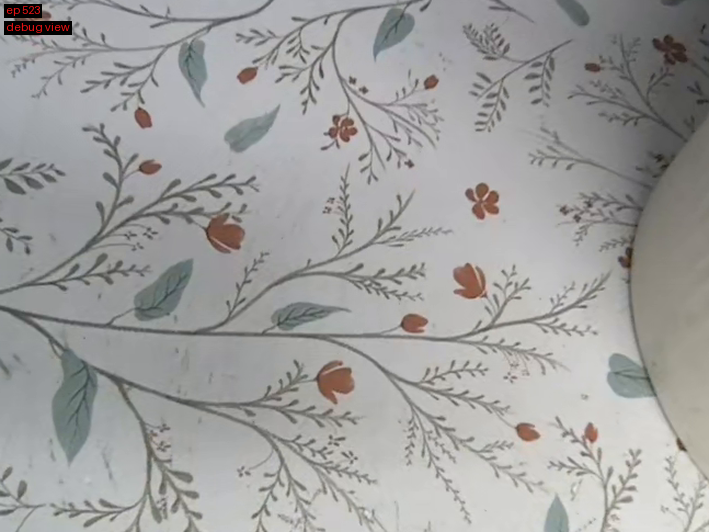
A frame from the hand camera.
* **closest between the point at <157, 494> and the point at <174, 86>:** The point at <157, 494>.
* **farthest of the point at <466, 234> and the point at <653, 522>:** The point at <466, 234>.
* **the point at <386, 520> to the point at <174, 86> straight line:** 20cm.
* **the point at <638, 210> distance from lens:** 35cm.
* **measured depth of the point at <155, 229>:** 31cm.
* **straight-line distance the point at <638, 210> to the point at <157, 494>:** 25cm.
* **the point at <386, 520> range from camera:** 27cm.
